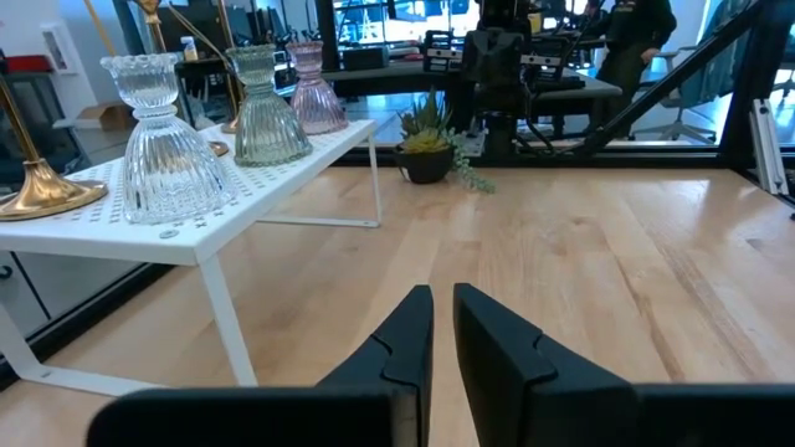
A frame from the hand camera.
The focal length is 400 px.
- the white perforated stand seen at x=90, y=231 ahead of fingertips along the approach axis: 12 cm
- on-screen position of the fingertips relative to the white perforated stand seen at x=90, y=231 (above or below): below
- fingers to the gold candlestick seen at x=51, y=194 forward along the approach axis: 16 cm
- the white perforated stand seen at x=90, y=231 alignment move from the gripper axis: 19 cm to the left, 3 cm down
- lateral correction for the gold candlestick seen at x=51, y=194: 24 cm to the left
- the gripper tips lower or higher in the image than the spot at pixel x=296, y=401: higher
